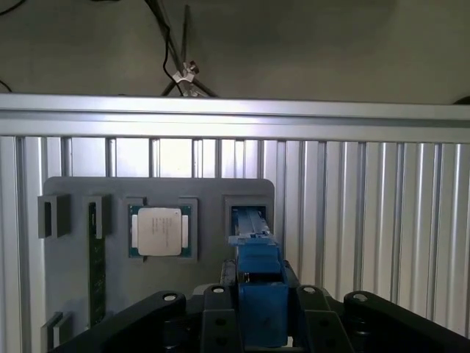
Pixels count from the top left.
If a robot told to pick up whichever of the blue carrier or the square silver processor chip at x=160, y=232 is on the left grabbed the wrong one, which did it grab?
the blue carrier
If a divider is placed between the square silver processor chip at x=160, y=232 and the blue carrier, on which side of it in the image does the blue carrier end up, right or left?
right
